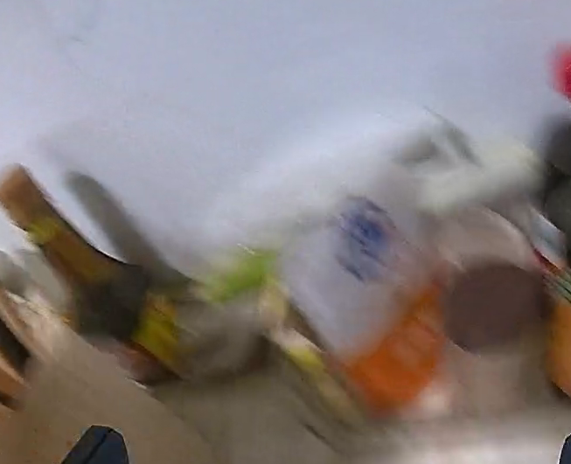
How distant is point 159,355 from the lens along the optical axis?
44.1cm

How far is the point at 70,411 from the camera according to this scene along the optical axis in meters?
0.246

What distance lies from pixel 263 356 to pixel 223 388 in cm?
4.6

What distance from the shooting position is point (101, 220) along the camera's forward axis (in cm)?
42.2

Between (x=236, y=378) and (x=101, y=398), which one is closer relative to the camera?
(x=101, y=398)

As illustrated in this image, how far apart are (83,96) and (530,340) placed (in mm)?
314

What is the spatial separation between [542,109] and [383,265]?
0.466 ft

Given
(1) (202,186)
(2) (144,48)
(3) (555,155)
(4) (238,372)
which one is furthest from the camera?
(4) (238,372)

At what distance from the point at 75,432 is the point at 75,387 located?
2.6 centimetres

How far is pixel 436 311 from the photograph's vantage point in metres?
0.296

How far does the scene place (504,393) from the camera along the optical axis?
30.6 cm

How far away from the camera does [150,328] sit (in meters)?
0.430

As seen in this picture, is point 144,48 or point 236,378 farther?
point 236,378

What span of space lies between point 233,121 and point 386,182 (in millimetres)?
106

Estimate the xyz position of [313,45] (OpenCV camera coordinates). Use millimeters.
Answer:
(14, -107, 296)

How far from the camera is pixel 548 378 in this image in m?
0.300

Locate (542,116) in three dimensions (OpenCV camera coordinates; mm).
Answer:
(158, -75, 306)

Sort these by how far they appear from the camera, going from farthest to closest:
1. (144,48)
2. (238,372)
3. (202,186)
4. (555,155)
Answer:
(238,372)
(202,186)
(144,48)
(555,155)

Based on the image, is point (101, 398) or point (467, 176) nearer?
point (101, 398)

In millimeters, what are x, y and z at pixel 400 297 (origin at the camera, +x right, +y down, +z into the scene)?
(65, 37, 301)

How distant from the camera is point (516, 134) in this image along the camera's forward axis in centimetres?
31.8

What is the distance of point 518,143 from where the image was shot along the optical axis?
32.3 cm

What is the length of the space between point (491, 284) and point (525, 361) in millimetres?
50
